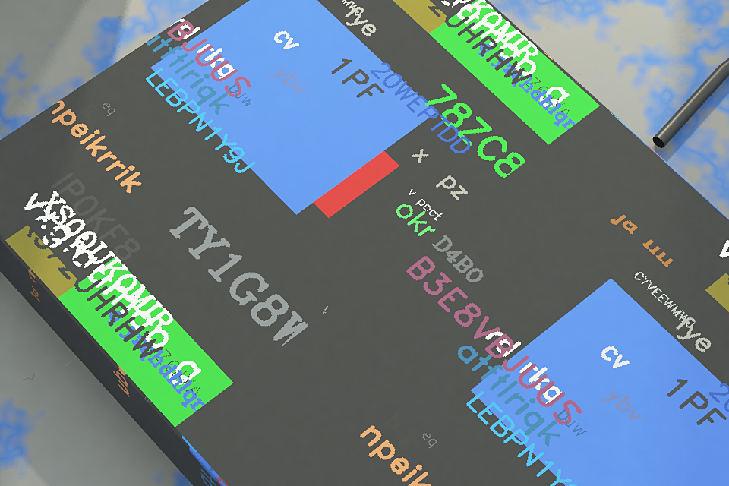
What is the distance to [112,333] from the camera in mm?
595

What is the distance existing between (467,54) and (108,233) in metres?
0.124

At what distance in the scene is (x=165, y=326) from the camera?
59.6 centimetres

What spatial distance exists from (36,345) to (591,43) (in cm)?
20.4

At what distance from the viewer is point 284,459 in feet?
1.892

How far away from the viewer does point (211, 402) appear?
585 mm

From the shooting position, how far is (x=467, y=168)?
0.625m

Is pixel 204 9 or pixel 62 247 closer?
pixel 62 247

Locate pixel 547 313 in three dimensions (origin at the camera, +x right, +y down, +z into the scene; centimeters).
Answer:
(5.2, 2.0, 60.2)

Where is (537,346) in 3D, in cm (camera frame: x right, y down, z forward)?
(4.9, 2.9, 59.6)

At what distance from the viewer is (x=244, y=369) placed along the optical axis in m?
0.590

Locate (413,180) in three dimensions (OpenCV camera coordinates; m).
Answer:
(0.014, -0.018, 0.623)

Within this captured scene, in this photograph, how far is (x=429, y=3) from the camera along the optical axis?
2.150 ft

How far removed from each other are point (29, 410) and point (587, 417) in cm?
16.1

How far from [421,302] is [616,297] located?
5.6 centimetres

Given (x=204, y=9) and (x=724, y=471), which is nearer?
(x=724, y=471)

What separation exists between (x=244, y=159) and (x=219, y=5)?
2.24 inches

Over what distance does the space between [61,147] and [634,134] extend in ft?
0.560

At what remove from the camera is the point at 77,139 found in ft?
2.057

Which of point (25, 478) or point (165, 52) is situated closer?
point (25, 478)

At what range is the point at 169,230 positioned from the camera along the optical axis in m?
0.612
